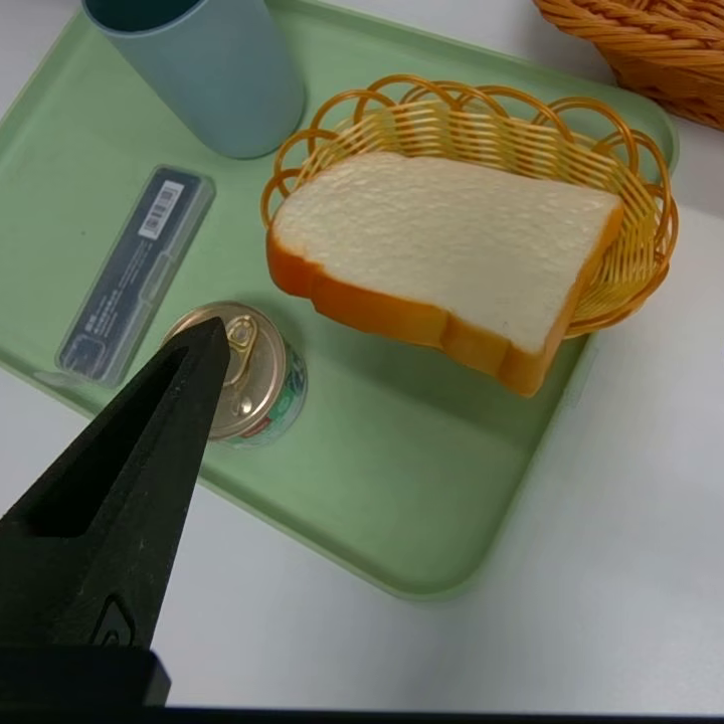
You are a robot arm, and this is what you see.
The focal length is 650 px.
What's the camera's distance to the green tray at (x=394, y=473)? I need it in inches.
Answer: roughly 12.0 in
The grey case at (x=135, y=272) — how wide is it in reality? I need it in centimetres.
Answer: roughly 3.7 cm
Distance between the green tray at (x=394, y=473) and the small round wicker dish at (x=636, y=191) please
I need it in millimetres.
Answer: roughly 165 mm
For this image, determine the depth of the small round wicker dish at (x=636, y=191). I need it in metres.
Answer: roughly 0.279 m
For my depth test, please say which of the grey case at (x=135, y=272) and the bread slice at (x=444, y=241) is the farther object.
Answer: the grey case
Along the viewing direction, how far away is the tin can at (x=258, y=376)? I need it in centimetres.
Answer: roughly 29.4 cm
